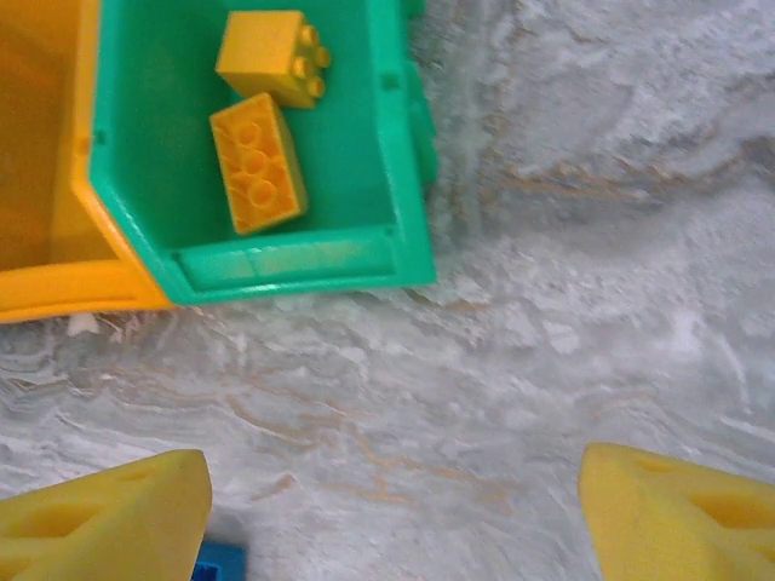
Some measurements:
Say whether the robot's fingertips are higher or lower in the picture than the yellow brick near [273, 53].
Lower.

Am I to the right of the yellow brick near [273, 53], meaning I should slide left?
Yes.

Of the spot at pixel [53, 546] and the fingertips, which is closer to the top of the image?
The fingertips.

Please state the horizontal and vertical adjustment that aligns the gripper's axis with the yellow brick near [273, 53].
2.1 inches left, then 3.1 inches up.

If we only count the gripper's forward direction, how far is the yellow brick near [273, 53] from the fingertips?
6.8 inches forward.

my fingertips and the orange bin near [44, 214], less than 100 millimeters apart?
No.

